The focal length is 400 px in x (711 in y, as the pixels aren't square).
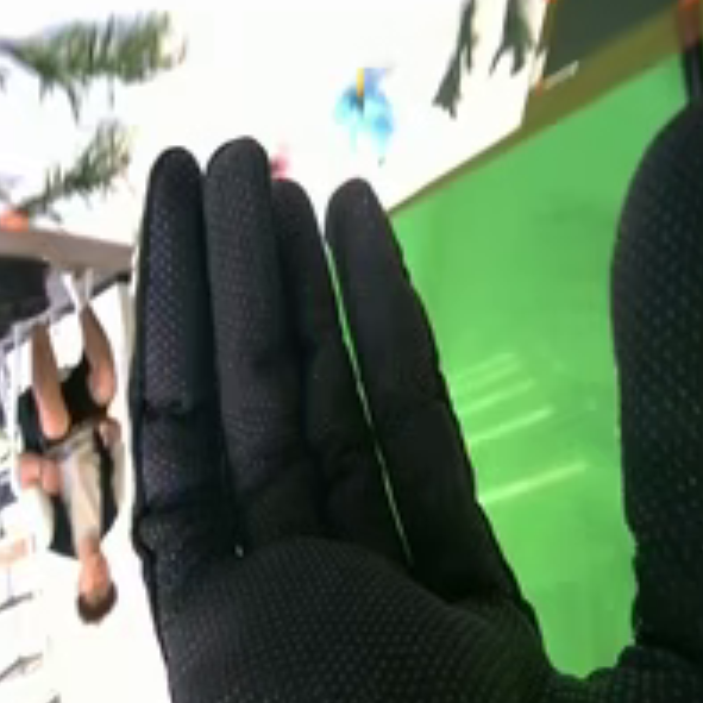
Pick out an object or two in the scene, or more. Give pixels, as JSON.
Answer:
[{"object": "blue flower", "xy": [362, 112]}]

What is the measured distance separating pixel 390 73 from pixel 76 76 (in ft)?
0.520

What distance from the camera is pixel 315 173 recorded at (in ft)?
1.016

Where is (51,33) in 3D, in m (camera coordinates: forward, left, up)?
(0.144, 0.106, 0.063)

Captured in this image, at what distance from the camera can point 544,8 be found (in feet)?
0.810

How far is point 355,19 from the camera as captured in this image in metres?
0.195

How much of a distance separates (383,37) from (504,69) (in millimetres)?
129

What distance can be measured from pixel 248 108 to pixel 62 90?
0.083m

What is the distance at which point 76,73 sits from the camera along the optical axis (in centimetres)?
16.0

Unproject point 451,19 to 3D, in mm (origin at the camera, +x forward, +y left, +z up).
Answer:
(223, -56, 104)

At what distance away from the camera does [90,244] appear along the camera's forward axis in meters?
0.275

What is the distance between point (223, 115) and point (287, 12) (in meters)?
0.058

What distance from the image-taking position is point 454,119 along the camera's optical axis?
0.329 metres

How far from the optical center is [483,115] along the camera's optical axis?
0.349 metres

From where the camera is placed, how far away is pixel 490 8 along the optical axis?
22.9cm

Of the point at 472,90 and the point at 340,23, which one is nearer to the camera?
the point at 340,23

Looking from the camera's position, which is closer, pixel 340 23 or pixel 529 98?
pixel 340 23
